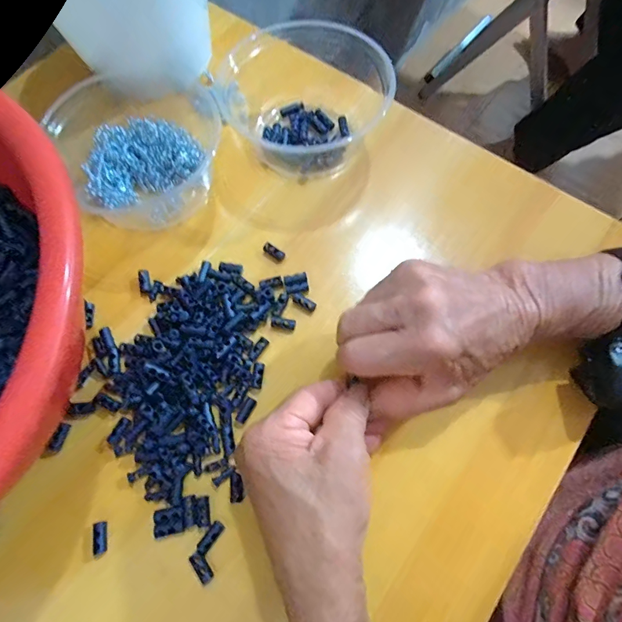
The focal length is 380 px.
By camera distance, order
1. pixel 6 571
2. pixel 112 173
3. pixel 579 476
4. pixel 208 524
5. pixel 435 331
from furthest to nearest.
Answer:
pixel 6 571, pixel 112 173, pixel 579 476, pixel 208 524, pixel 435 331

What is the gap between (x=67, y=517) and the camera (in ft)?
1.376

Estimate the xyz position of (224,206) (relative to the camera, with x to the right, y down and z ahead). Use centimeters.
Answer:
(-7.4, -9.0, 32.8)

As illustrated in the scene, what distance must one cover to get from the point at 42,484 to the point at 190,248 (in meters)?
0.328

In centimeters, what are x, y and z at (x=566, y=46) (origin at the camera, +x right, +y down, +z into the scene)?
(67.5, -69.9, 100.6)

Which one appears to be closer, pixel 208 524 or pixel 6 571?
pixel 208 524

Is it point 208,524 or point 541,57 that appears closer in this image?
point 208,524

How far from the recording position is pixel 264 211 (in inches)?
12.85

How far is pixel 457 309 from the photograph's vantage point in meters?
0.206

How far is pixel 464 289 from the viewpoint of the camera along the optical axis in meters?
0.218

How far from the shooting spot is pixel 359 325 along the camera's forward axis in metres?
0.219

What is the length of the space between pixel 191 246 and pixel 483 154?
27.2 centimetres

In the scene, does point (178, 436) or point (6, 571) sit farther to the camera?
point (6, 571)

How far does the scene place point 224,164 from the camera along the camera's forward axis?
334mm

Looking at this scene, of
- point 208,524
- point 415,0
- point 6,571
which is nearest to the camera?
point 208,524

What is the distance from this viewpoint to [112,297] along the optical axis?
0.984 ft

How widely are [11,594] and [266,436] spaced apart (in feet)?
1.132

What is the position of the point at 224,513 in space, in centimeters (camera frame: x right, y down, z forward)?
(-5.6, 13.1, 24.6)

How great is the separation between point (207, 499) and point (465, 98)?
3.873 feet

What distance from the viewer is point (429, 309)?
7.75 inches

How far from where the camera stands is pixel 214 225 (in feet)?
1.059

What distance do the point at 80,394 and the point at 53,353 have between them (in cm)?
11.3

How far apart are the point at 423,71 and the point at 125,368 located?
1.268 meters
